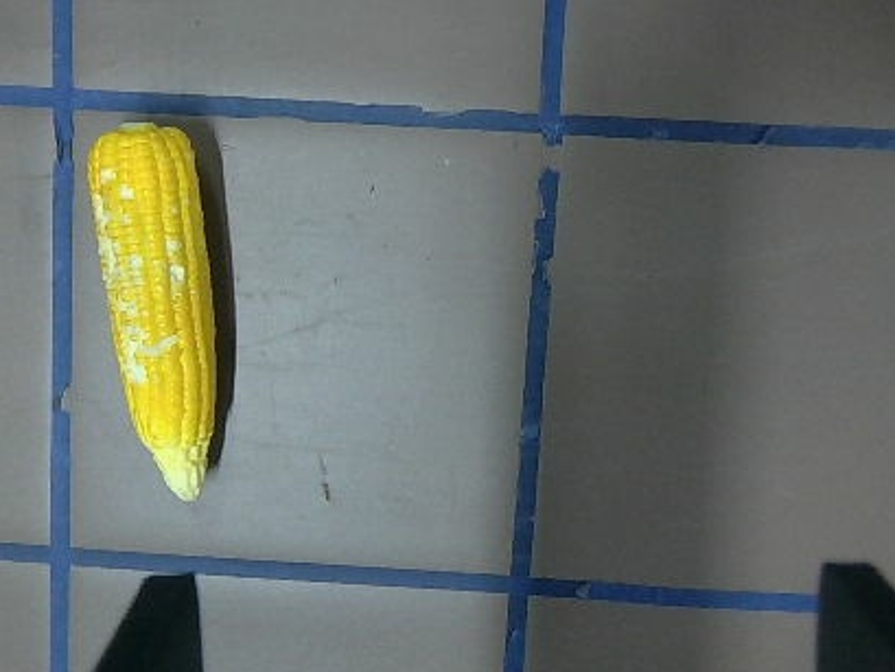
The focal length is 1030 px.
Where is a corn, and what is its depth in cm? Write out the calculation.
Position in the image: (145, 202)
Opposite edges: (134, 122), (188, 500)
Size in the image = √((188 − 134)² + (500 − 122)²) = 382 px
Physical size ≈ 18.2 cm
Distance = focal length × physical size ÷ size in the image = 1030 × 18.2 ÷ 382 = 49.1 cm
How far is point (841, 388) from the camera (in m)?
0.503
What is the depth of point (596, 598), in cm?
52.3
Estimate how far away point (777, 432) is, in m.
0.507
